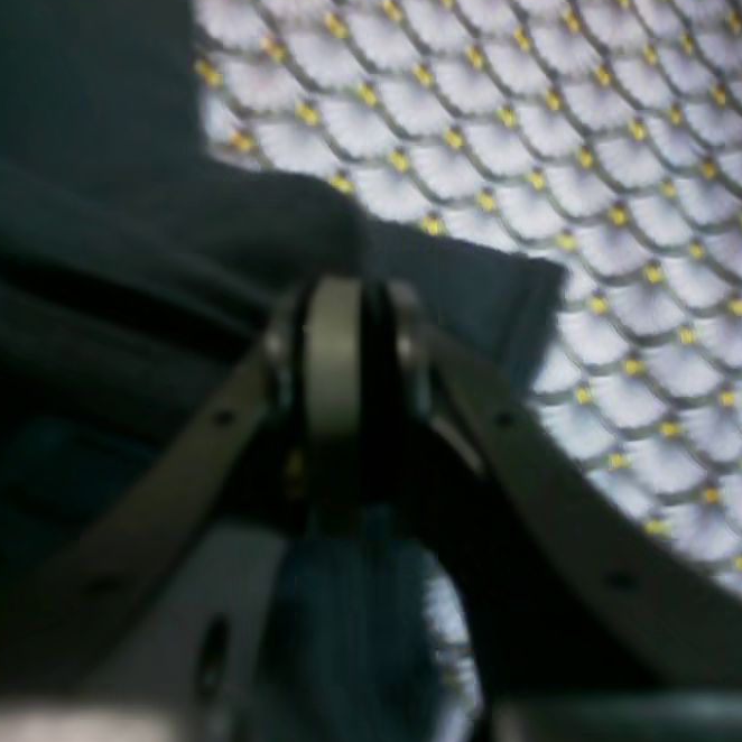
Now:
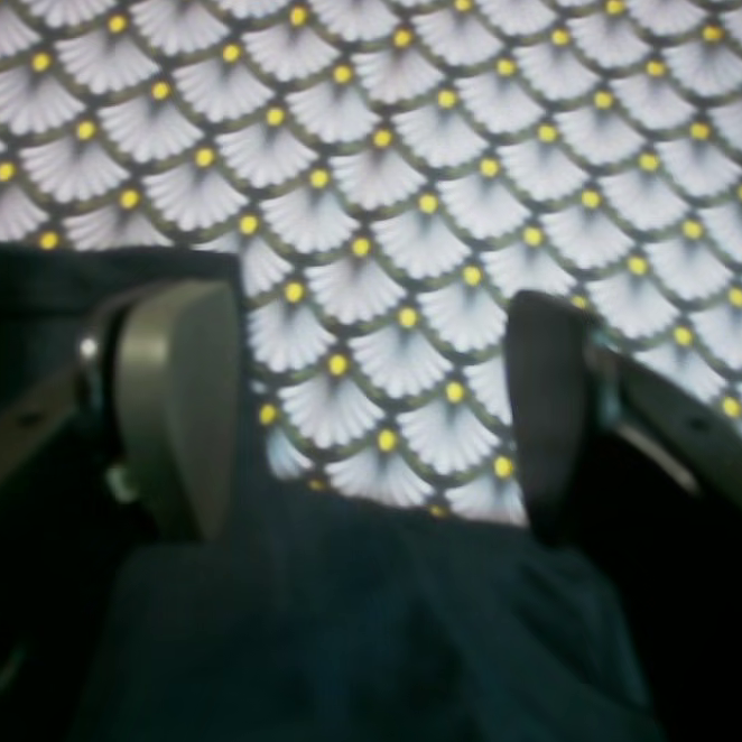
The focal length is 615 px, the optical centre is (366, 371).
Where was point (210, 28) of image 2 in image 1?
out of view
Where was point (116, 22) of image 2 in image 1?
out of view
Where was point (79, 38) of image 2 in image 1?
out of view
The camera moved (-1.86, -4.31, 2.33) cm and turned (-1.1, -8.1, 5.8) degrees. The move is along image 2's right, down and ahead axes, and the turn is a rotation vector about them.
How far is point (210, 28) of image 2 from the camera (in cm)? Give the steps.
Same point in image 1: out of view, so can't triangulate
Depth ≈ 20.2 cm
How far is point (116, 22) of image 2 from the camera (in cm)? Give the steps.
Same point in image 1: out of view, so can't triangulate
Depth ≈ 19.8 cm
